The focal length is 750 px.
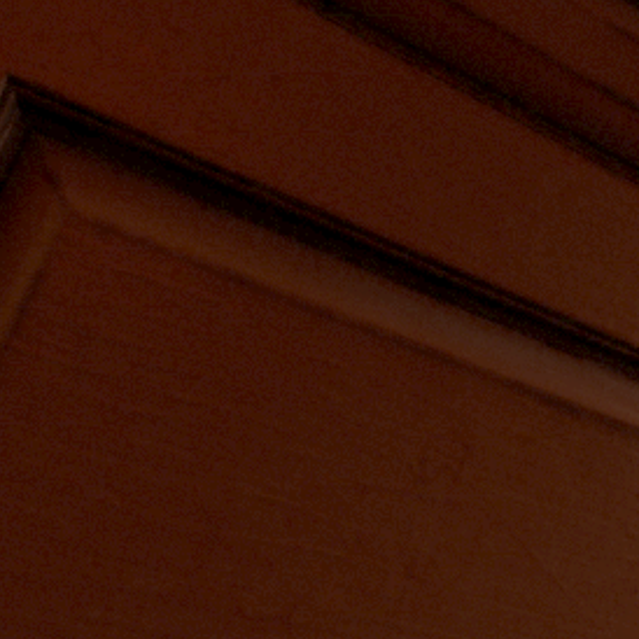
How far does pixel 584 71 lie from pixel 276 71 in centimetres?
31

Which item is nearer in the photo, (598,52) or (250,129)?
(250,129)

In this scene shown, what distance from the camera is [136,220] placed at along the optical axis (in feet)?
1.88

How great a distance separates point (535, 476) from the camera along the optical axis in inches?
27.3

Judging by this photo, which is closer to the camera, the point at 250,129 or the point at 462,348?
the point at 250,129

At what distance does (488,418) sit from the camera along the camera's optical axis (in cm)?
67

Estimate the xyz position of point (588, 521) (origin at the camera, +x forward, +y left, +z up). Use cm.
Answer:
(71, -25, -18)

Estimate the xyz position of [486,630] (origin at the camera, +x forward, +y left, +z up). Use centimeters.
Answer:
(69, -15, -26)

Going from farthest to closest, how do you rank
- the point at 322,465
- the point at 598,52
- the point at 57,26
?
the point at 598,52 > the point at 322,465 > the point at 57,26

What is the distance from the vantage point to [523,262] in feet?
2.20

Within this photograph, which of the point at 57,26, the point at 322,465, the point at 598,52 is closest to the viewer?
the point at 57,26

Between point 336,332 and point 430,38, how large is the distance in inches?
10.9

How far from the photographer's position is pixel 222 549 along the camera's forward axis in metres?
0.61

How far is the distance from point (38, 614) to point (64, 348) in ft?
0.58

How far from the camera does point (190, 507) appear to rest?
1.97 feet

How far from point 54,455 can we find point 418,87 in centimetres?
40

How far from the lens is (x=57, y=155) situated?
1.84 ft

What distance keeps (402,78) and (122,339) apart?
310mm

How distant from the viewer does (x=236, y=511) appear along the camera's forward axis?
24.1 inches

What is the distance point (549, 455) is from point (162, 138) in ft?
1.44

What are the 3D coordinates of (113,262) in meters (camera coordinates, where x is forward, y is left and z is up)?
(0.57, 0.15, 0.05)

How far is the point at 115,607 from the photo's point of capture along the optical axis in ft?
1.94
